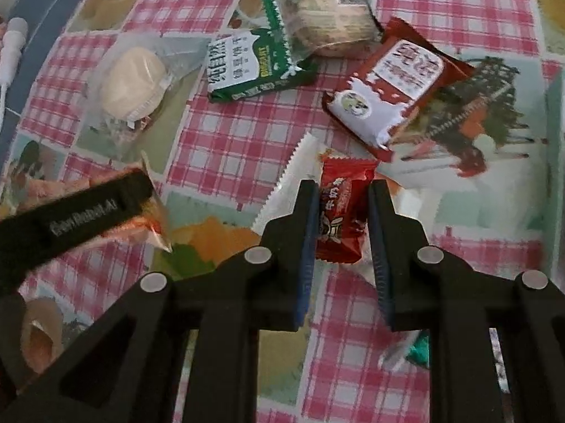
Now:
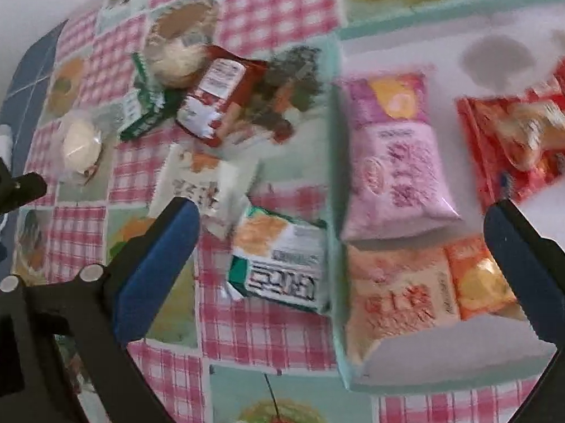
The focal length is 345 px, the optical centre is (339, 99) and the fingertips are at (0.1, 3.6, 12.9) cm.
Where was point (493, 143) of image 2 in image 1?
out of view
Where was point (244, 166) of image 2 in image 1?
[427, 199]
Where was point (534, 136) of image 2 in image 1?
out of view
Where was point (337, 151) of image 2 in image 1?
[559, 216]
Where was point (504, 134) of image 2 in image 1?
out of view
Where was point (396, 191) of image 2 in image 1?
out of view
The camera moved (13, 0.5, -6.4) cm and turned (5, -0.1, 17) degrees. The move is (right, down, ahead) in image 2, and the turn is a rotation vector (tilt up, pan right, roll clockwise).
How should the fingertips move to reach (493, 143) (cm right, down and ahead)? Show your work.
Same point in image 1: out of view, so can't triangulate
Estimated depth ~ 17.9 cm
Right of the camera ~ 8.7 cm
Down from the camera ~ 2.5 cm
From the fingertips = (right, down, depth) - fingertips = (8.7, 2.5, 17.9) - (0.1, 3.6, 12.9) = (8.6, -1.1, 5.0) cm
Would the fingertips close on that exact spot? no
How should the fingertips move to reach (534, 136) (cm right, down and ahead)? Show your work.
Same point in image 1: out of view, so can't triangulate
Estimated depth ~ 15.5 cm
Right of the camera ~ 10.0 cm
Down from the camera ~ 1.9 cm
From the fingertips = (right, down, depth) - fingertips = (10.0, 1.9, 15.5) - (0.1, 3.6, 12.9) = (9.9, -1.7, 2.6) cm
Would the fingertips close on that exact spot? no
